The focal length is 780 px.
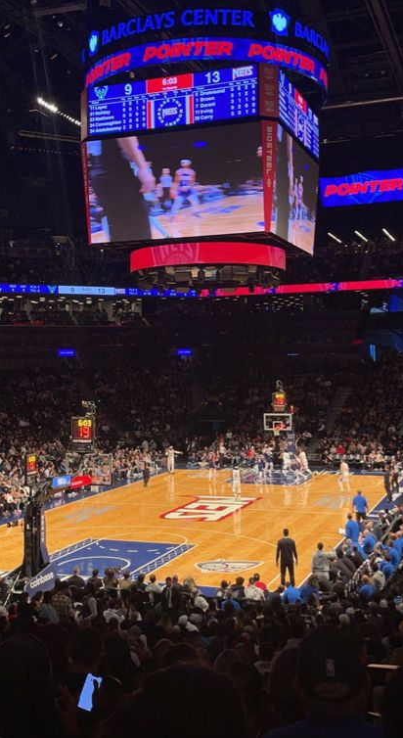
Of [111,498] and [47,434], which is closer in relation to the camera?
[111,498]

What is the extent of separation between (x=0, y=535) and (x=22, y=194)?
3320cm

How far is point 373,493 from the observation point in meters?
29.5

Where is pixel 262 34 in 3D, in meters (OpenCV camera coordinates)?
(1.82, -9.95, 23.13)

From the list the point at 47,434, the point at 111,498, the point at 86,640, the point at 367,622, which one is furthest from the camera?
the point at 47,434

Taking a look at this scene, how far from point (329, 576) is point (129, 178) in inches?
548

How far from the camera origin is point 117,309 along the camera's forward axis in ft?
182

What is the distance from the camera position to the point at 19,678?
3093 millimetres

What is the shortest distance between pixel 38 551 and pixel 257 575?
4.68 metres

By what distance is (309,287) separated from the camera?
1886 inches

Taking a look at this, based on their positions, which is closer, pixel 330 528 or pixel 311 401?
pixel 330 528

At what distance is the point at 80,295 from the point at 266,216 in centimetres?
2895

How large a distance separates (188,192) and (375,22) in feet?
29.9

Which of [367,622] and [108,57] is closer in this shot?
[367,622]

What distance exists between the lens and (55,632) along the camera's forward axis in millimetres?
5733

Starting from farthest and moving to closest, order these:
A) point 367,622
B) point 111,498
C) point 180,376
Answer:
point 180,376
point 111,498
point 367,622

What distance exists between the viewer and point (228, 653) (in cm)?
594

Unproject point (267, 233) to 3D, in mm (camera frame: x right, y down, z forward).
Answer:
(1937, -3986, 22953)

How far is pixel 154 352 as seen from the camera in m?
53.0

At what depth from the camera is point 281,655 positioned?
13.4ft

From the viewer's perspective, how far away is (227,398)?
46665mm

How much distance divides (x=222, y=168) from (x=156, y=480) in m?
16.6

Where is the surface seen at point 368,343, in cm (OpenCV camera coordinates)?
(1106, -173, 5207)
